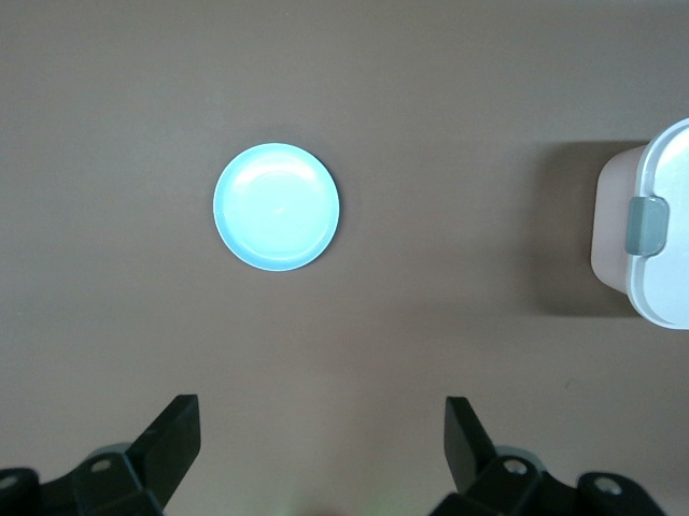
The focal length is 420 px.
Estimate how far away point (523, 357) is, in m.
0.644
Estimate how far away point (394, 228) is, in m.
0.621
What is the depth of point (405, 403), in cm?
66.4
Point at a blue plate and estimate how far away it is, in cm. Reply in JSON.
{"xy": [276, 203], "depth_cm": 61.8}
